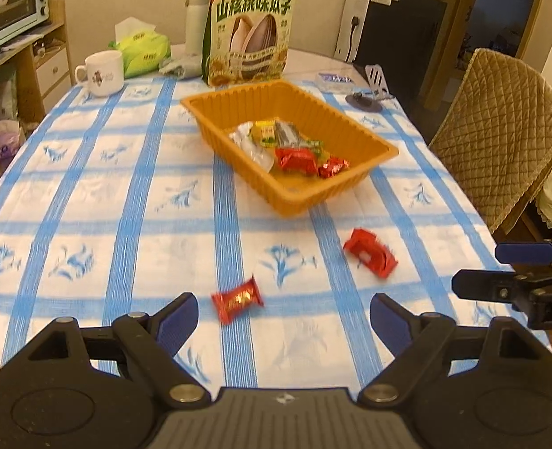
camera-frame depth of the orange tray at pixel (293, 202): 14 inches.
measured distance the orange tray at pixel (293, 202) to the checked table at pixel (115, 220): 9 inches.
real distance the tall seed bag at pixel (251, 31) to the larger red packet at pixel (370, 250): 20 inches.
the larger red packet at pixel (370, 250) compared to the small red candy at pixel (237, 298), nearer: The small red candy.
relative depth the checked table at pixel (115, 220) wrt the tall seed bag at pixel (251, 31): -9 inches.
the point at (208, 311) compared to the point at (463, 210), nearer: The point at (208, 311).
